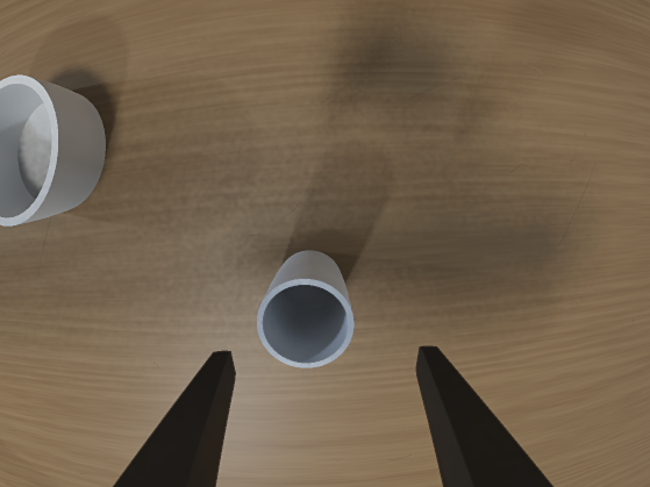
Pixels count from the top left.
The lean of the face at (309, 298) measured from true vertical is 90°.
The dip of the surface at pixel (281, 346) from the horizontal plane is 89°.
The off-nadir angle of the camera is 11°.
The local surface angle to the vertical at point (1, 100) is 1°.
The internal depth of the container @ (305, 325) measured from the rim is 1.8 inches.
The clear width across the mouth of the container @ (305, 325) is 1.0 inches.
